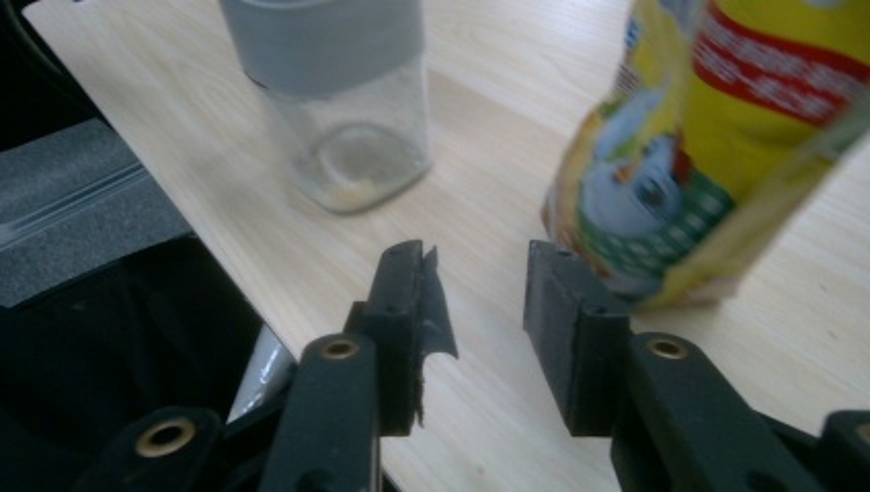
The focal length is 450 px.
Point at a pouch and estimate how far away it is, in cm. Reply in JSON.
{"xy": [708, 154], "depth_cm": 10.6}
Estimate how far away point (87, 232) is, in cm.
106.0
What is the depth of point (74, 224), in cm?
107.8
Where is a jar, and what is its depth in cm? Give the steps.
Pixel: (349, 124)
Edge pixels: (266, 107), (426, 100)
Size in the image = √((426 − 266)² + (107 − 100)²) = 160 px
Physical size ≈ 7.3 cm
Distance = focal length × physical size / size in the image = 450 × 7.3 / 160 = 20.5 cm
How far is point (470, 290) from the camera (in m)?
0.202
